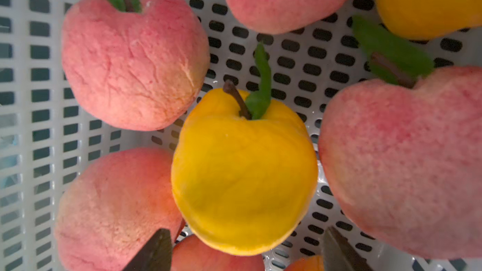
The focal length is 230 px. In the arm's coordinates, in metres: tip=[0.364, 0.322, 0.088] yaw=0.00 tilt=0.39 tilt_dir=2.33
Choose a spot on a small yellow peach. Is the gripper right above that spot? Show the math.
Small yellow peach: at (243, 172)
Spot straight below the gripper: (244, 242)
Error right in the picture ≈ 0.001 m
Error up in the picture ≈ 0.030 m
Picture right, in the arm's axes = (cos(yaw), sin(yaw)) = (cos(0.00), sin(0.00)) = (1.000, 0.000)
Picture up, in the arm's axes = (-sin(yaw), cos(yaw)) = (0.000, 1.000)
Move = error right × picture right + error up × picture up = 0.001 × (1.000, 0.000) + 0.030 × (0.000, 1.000) = (0.001, 0.030) m
New position = tip + move = (0.364, 0.322) + (0.001, 0.030) = (0.365, 0.352) m
Distance to move = √(0.001² + 0.030²) = 0.030 m
Lined up (within 0.02 m)? 0.030 ≥ 0.02, so no
